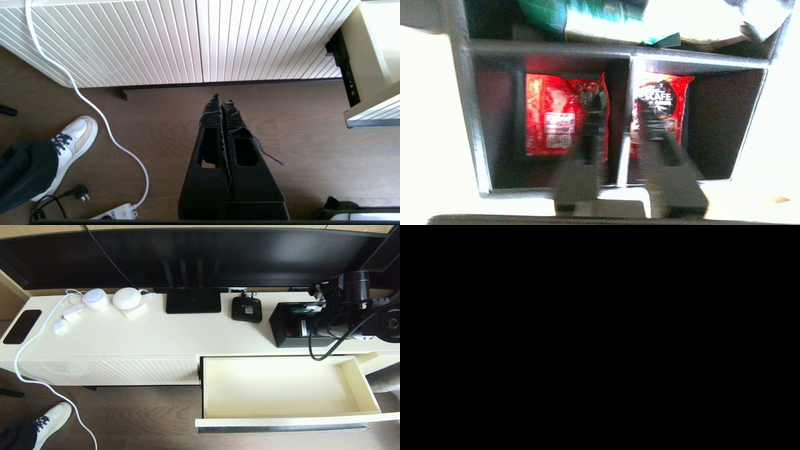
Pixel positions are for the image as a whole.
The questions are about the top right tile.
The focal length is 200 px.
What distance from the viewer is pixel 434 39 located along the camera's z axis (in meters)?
0.148

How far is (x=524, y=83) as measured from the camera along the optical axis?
0.580ft

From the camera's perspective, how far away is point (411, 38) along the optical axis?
14.5 centimetres

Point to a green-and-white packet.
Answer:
(600, 19)

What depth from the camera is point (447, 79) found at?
0.153 metres

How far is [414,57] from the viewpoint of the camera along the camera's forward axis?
147 millimetres
